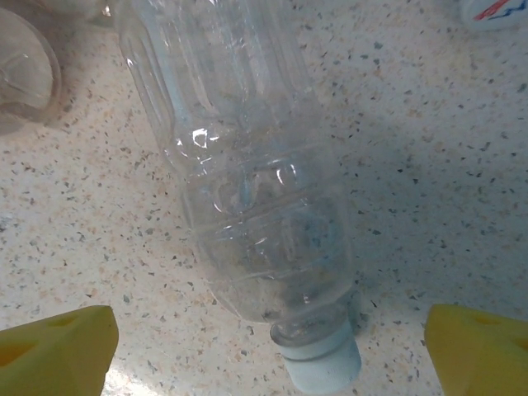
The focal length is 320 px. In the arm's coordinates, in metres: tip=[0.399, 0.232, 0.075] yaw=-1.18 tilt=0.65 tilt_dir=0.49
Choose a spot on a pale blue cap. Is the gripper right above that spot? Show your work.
Pale blue cap: pixel (322, 361)
Going straight down, the gripper lands at: (273, 312)
Error right in the picture: about 0.016 m
Error up in the picture: about -0.019 m
Picture right, in the arm's axes = (cos(yaw), sin(yaw)) = (cos(-1.18), sin(-1.18)) = (0.381, -0.925)
Picture up, in the arm's axes = (-sin(yaw), cos(yaw)) = (0.925, 0.381)
Move = error right * picture right + error up * picture up = 0.016 * (0.381, -0.925) + (-0.019) * (0.925, 0.381) = (-0.011, -0.022) m
New position = tip + move = (0.399, 0.232) + (-0.011, -0.022) = (0.388, 0.210) m
Length of the move = sqrt((-0.011)^2 + (-0.022)^2) = 0.025 m
Lined up (within 0.02 m)? 0.025 >= 0.02, so no
